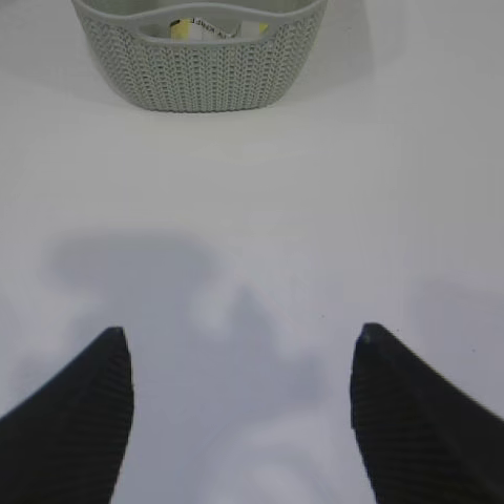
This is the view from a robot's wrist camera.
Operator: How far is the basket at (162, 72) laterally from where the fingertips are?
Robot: Left 4.2 centimetres
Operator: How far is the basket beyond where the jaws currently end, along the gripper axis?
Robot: Around 22.3 centimetres
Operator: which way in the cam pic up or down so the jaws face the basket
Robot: Up
